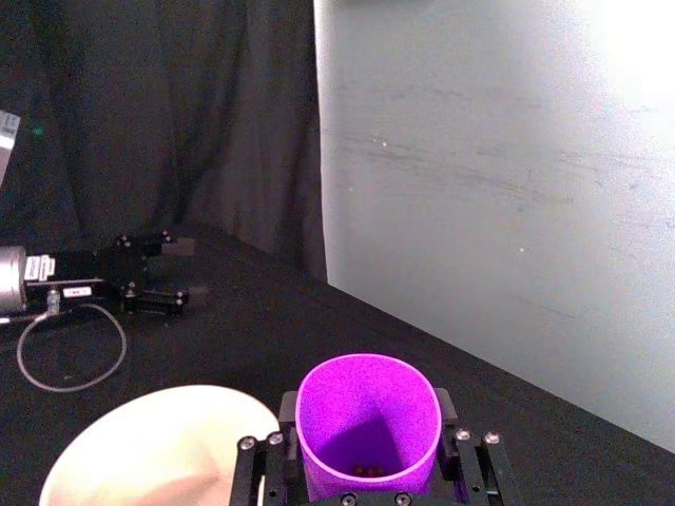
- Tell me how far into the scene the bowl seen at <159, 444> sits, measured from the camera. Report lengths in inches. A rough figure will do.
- Approximately 12 in
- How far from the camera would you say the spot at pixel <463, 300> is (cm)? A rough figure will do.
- Approximately 82 cm
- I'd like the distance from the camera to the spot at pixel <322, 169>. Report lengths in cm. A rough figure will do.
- Approximately 100 cm
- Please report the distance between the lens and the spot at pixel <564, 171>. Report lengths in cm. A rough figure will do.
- Approximately 63 cm
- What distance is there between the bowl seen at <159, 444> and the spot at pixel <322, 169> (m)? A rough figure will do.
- Approximately 0.79 m
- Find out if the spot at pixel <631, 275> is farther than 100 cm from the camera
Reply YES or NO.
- NO
